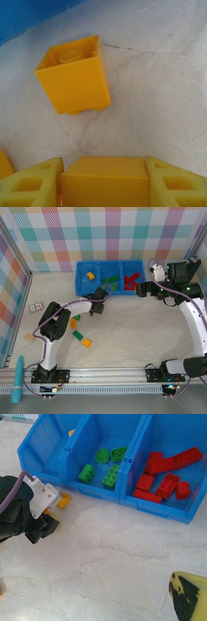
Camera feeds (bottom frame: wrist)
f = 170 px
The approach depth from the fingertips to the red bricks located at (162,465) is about 359 mm.
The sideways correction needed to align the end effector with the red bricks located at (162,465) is 194 mm right.
